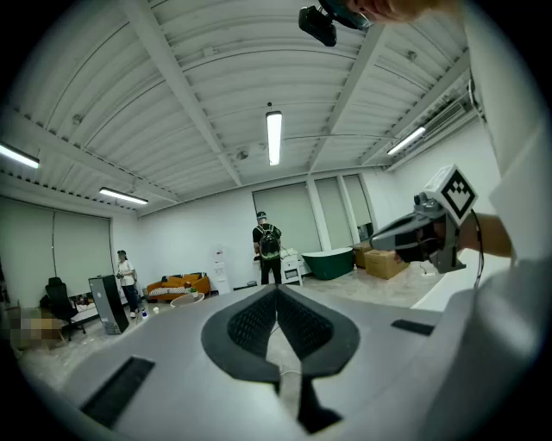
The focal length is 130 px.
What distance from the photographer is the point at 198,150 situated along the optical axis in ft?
6.443

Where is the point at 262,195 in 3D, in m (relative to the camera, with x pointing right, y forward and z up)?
(-0.385, 3.779, 0.746)

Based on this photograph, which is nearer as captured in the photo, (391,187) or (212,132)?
(212,132)

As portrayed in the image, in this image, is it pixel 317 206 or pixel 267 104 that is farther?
pixel 317 206

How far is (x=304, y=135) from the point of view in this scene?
2258 millimetres

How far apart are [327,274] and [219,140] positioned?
136.52 inches

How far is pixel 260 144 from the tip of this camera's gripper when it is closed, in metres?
2.236

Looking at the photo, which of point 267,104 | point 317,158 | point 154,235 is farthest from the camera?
point 154,235

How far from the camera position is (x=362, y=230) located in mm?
3989

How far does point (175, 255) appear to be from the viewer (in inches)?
131.40

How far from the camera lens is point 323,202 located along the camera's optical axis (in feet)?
12.451

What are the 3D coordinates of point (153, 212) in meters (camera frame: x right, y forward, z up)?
(-4.119, 3.465, 0.273)

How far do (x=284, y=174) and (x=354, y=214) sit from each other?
8.404 feet

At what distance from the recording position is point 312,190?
3709 mm

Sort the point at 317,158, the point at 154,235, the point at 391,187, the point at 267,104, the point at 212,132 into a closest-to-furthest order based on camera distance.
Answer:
the point at 267,104, the point at 212,132, the point at 317,158, the point at 154,235, the point at 391,187

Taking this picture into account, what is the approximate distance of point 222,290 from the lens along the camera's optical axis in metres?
2.949

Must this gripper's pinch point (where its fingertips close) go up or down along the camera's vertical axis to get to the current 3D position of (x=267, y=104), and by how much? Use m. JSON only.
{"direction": "up", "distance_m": 1.620}

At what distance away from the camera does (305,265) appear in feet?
10.921

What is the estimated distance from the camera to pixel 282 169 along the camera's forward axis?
11.426 ft

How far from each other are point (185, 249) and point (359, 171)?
6.090m

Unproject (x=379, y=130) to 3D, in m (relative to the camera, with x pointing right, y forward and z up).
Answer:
(2.428, 2.191, 2.103)

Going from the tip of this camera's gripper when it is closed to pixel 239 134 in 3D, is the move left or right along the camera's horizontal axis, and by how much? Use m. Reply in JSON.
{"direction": "left", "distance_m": 0.612}

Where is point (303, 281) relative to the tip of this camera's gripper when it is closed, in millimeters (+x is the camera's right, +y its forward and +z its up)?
(696, 3018, -1513)

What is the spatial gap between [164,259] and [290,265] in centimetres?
388.4

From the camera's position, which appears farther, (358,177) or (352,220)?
(358,177)

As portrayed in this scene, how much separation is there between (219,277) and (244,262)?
2.500 feet

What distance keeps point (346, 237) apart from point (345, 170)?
2.184 meters
